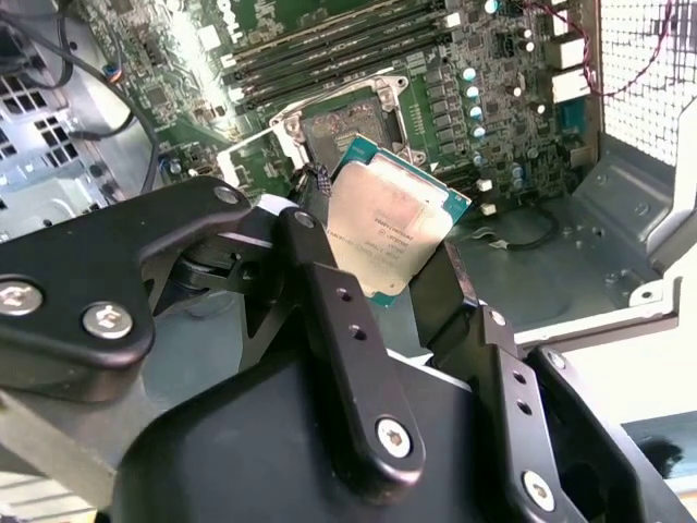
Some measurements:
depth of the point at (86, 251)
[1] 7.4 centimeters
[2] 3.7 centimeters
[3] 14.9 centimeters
1
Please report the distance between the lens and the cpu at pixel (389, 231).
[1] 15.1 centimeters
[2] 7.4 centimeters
1
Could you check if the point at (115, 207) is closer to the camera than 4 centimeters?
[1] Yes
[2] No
2
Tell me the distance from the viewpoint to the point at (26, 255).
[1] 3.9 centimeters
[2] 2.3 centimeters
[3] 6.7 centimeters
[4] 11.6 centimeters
3
